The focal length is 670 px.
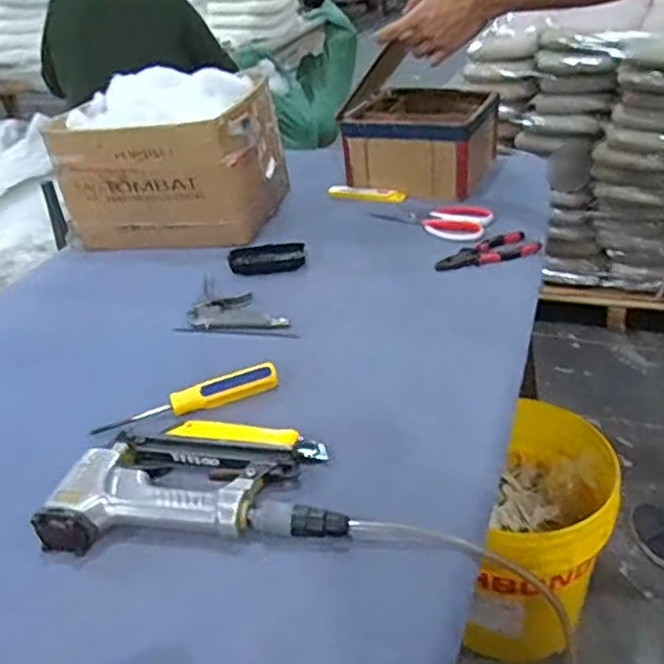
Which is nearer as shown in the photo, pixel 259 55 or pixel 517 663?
pixel 517 663

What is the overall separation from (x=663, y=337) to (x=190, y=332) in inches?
63.23

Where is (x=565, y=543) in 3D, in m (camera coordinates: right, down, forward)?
(0.370, 0.335, 1.063)

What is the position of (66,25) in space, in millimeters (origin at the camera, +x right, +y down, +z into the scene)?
(-801, -922, 2026)

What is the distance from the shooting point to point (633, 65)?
1631 millimetres

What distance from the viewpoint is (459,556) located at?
1.760 ft

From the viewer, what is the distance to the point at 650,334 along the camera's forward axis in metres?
2.021

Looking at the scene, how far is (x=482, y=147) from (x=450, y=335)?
1.824ft

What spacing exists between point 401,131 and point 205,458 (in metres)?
0.670

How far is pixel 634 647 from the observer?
121.2 centimetres

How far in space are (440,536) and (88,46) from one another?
80.53 inches

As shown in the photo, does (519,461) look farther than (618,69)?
No

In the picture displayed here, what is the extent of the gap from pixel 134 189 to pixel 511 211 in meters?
0.588

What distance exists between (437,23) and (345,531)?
30.03 inches

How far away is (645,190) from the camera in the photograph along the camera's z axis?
1.762 meters

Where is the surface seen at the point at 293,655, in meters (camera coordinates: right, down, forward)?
(-0.027, 0.227, 0.471)

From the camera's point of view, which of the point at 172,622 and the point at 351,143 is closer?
the point at 172,622

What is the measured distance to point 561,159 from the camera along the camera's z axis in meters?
1.894

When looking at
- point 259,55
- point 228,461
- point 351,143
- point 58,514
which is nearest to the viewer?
point 58,514

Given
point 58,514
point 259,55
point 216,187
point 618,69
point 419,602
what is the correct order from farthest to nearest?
point 259,55 > point 618,69 > point 216,187 > point 58,514 > point 419,602

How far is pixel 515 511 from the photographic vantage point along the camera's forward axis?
45.49 inches

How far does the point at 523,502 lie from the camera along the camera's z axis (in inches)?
46.40

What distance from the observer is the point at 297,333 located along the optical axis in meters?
0.809
